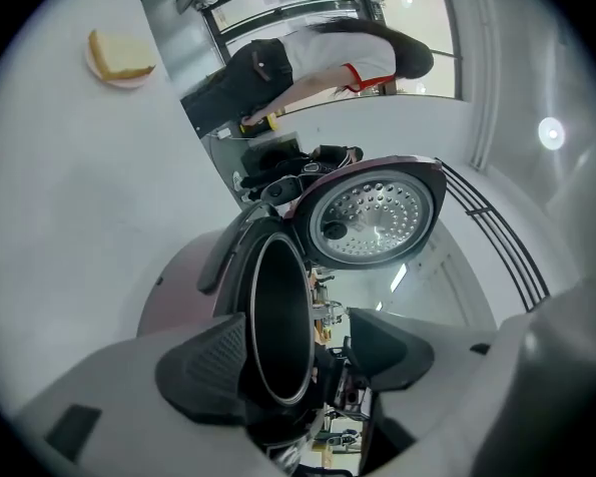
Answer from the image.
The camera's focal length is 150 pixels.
camera to pixel (252, 134) distance pls
A rough figure will do.
About 7 feet from the camera.

Depth reading at pixel (324, 245)? A rough figure will do.
Estimated at 1 foot.

Find the depth of pixel (422, 136). A rough figure will do.
Depth: 7 feet.

Range to pixel (303, 143)? A rough figure will do.
Roughly 8 feet from the viewpoint.

